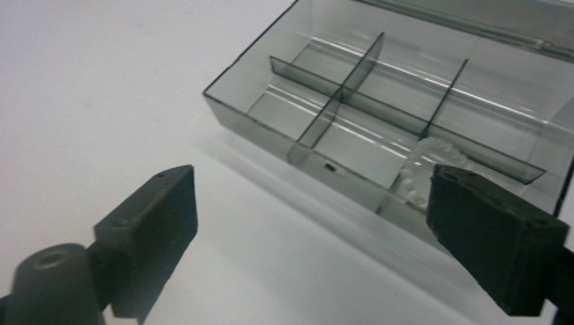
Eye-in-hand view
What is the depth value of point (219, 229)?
7.1 inches
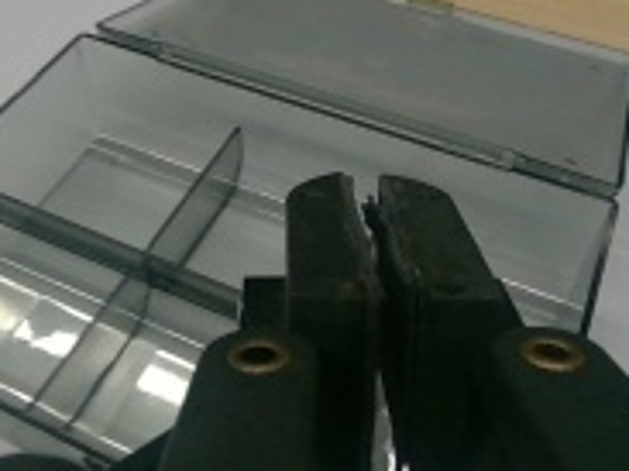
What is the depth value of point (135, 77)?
10.3 inches
